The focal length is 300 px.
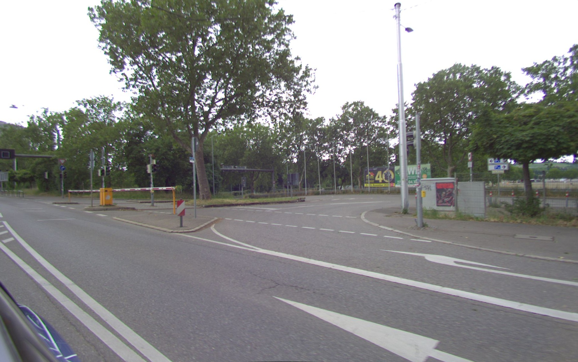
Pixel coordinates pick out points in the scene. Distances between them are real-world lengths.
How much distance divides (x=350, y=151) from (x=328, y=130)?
4.66m

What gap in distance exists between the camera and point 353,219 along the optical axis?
11987 mm

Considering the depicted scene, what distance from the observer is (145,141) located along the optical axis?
39.6m

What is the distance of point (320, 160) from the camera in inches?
1993

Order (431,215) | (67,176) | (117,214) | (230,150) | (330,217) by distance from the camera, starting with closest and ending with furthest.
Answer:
(431,215) < (330,217) < (117,214) < (67,176) < (230,150)

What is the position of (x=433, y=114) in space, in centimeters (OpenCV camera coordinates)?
(1798, -765, 3636)

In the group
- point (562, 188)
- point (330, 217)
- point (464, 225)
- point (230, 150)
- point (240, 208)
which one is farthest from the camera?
point (230, 150)

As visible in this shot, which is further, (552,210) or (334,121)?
(334,121)

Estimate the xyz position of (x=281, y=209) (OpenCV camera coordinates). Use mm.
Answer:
(-153, 1633, 16892)

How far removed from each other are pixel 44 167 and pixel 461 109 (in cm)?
5461

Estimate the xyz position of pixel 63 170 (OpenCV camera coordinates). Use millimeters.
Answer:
(-26611, -1075, 36170)

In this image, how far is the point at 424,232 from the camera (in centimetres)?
844

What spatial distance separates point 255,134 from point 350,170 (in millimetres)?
22436

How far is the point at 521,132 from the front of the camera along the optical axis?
861 cm

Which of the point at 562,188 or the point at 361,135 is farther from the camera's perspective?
the point at 361,135

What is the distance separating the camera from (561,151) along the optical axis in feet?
28.7

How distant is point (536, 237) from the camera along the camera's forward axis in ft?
23.0

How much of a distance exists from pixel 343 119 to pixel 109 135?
31.7m

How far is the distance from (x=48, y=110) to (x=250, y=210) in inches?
2145

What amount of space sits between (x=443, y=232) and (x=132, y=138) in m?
39.0

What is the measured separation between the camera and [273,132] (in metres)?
64.4

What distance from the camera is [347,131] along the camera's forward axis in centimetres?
4512

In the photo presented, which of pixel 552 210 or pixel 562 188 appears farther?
pixel 562 188
